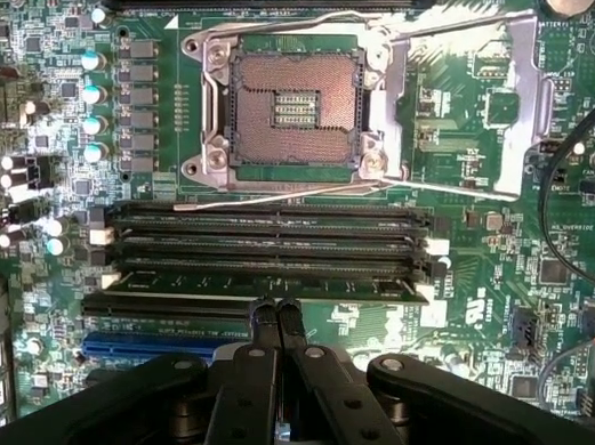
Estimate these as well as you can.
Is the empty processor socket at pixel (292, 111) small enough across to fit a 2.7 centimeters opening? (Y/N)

N

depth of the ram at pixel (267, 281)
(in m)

0.209 meters

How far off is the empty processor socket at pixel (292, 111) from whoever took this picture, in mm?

202 millimeters

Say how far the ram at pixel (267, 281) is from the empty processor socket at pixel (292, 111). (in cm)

7.9 centimeters

